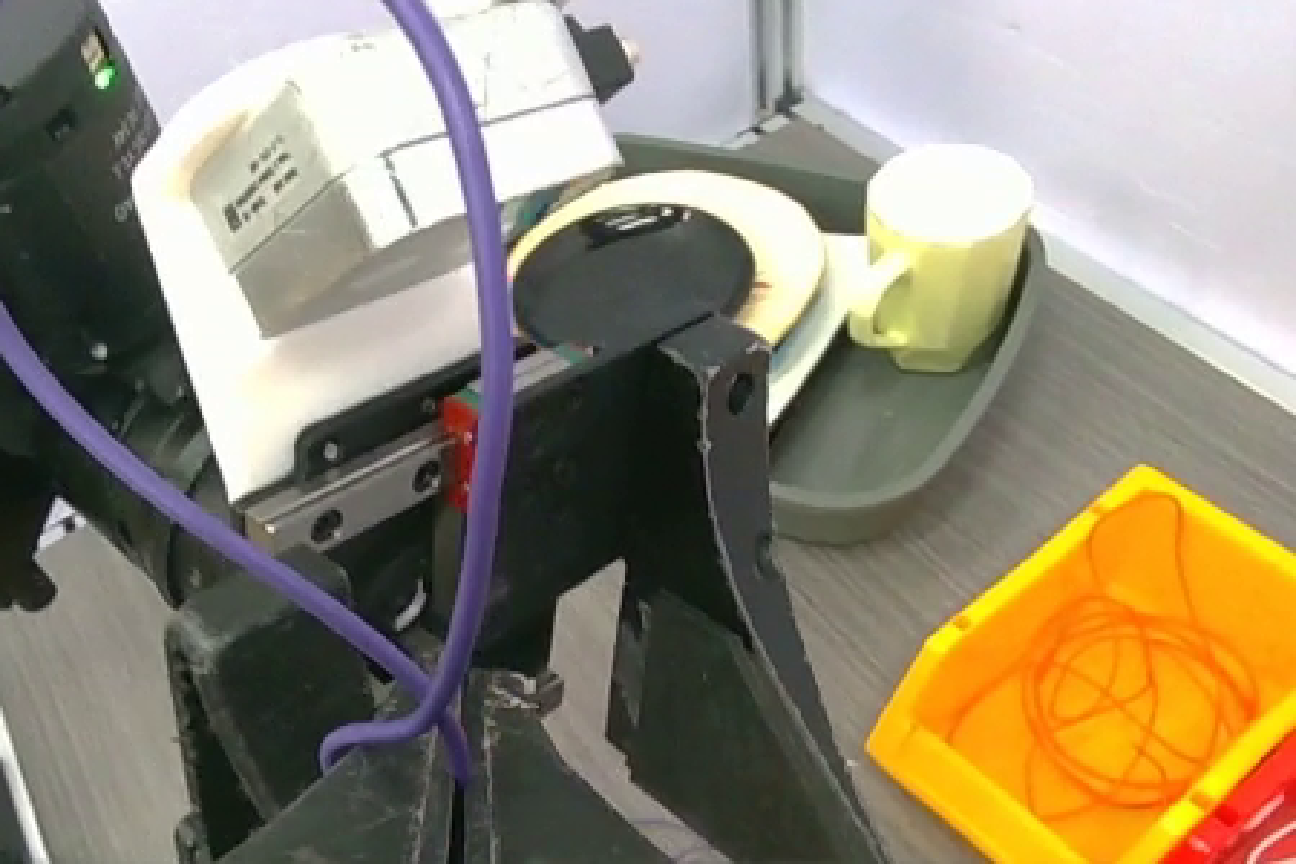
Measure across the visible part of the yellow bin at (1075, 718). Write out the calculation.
Real size ≈ 18.2 cm
Edge pixels: (959, 831), (1263, 540)
Size in pixels = sqrt((1263 - 959)^2 + (831 - 540)^2) = 421 px
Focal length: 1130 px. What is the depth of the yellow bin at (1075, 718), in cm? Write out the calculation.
Depth = focal length * real size / size in pixels = 1130 * 18.2 / 421 = 48.9 cm
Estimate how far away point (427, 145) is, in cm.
13.3
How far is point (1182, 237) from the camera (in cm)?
66.0
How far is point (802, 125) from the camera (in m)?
0.873
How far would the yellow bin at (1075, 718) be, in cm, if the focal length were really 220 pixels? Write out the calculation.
Depth = focal length * real size / size in pixels = 220 * 18.2 / 421 = 9.5 cm
